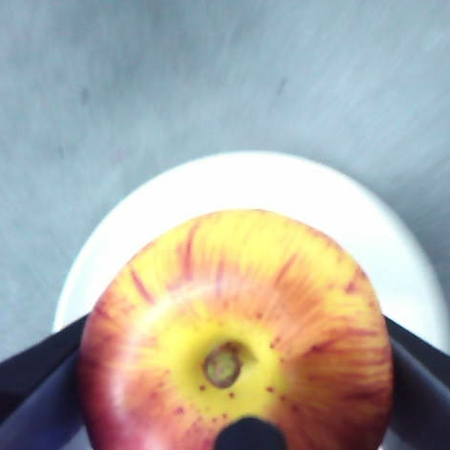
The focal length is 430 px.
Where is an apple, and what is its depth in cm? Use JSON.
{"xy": [242, 316], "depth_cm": 8.4}
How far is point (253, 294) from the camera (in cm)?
8.4
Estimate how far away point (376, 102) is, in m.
0.27
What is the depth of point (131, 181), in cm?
25.3
